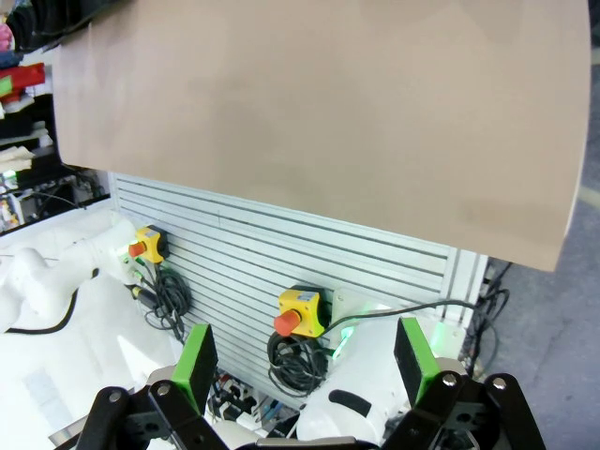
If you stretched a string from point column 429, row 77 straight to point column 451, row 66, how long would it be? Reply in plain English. The vector from point column 429, row 77 to point column 451, row 66 has a length of 2.5 cm.
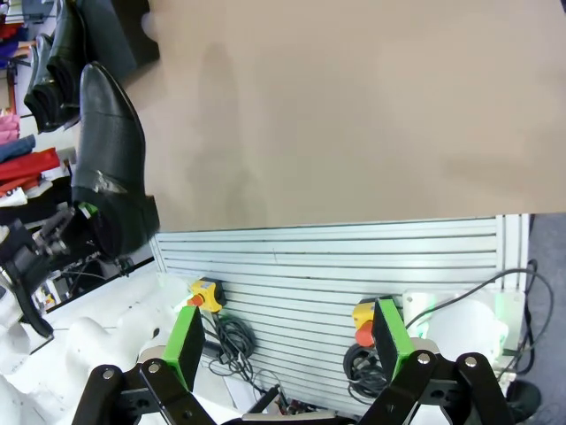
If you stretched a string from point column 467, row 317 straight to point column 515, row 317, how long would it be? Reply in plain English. The vector from point column 467, row 317 to point column 515, row 317 has a length of 10.2 cm.
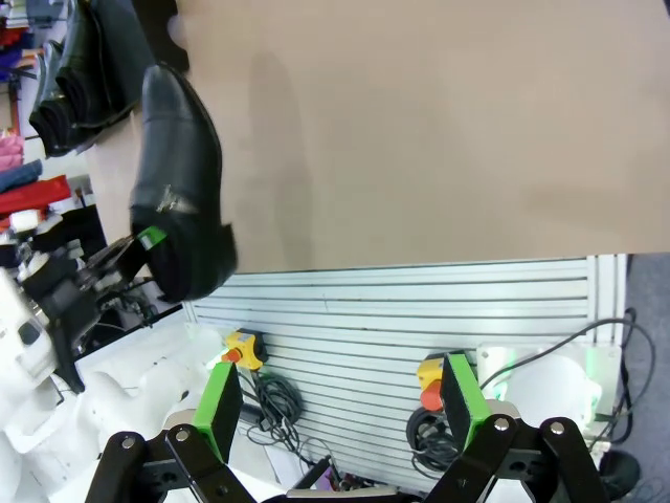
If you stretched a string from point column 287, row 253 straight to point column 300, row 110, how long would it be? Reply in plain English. The vector from point column 287, row 253 to point column 300, row 110 has a length of 20.9 cm.
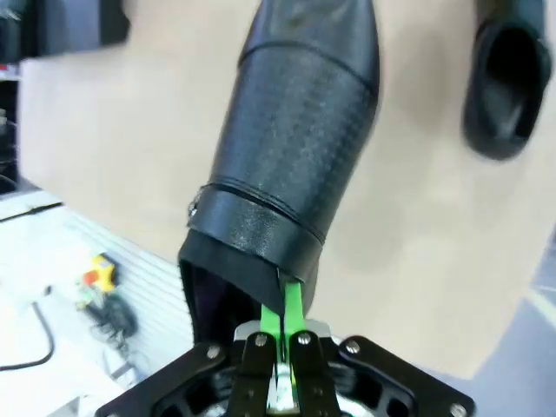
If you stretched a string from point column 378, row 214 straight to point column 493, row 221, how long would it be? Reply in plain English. The vector from point column 378, row 214 to point column 493, row 221 has a length of 13.5 cm.
